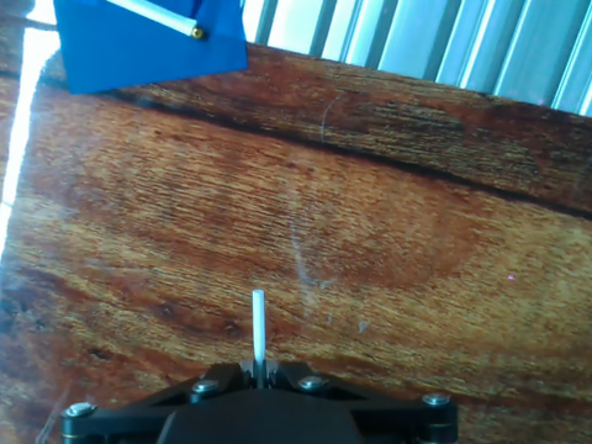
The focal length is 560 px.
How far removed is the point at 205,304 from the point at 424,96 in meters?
0.23

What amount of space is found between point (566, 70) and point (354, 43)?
0.457ft

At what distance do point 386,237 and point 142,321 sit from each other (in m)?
0.21

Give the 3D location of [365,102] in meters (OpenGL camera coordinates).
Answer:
(0.049, 0.083, -0.392)

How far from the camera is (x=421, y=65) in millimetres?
384

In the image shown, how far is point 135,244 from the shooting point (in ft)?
1.42

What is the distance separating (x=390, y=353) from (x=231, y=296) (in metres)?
0.13

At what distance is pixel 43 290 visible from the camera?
17.78 inches

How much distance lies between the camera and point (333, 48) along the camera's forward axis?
1.270ft

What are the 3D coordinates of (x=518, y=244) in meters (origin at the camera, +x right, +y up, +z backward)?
(0.156, -0.016, -0.401)

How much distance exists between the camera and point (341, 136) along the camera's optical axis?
39.9 centimetres

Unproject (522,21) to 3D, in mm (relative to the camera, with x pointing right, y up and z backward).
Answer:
(147, 131, -372)

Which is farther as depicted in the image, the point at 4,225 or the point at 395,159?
the point at 4,225

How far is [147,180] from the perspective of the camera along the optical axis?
421 mm

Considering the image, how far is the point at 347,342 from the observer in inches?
16.97

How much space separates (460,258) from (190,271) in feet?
0.67

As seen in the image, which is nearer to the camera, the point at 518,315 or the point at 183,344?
the point at 518,315

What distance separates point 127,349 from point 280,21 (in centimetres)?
28.4

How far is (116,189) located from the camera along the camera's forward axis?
0.43 meters

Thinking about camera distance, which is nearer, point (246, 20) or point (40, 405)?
point (246, 20)

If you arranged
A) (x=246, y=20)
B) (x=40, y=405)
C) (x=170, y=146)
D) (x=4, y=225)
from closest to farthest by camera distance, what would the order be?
(x=246, y=20) < (x=170, y=146) < (x=4, y=225) < (x=40, y=405)

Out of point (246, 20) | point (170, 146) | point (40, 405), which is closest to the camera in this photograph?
point (246, 20)

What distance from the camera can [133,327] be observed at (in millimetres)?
450
